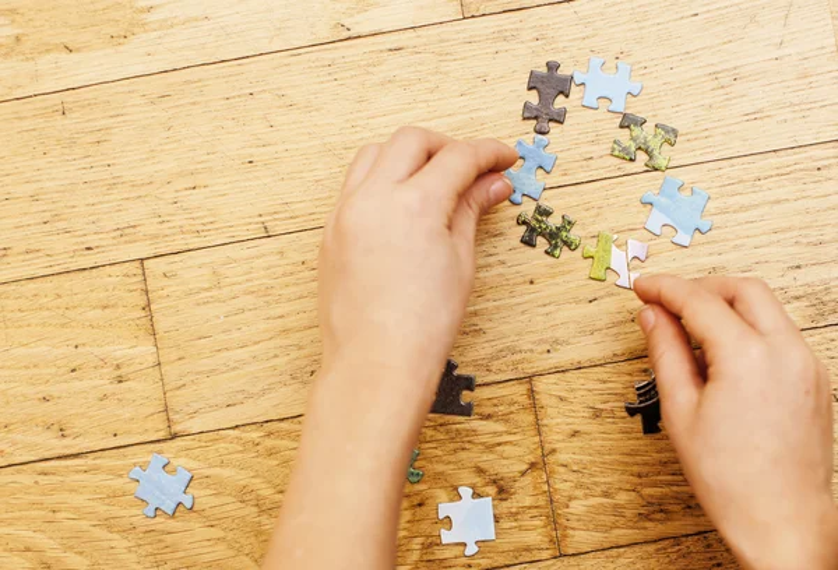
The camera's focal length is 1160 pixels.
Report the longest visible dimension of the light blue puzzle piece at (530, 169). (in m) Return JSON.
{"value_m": 0.025}
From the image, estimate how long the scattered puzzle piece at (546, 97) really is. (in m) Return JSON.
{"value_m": 0.025}
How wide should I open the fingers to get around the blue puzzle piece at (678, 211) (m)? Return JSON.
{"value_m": 0.021}
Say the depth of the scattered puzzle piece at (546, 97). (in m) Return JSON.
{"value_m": 0.405}
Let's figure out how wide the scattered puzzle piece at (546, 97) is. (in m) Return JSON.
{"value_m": 0.014}
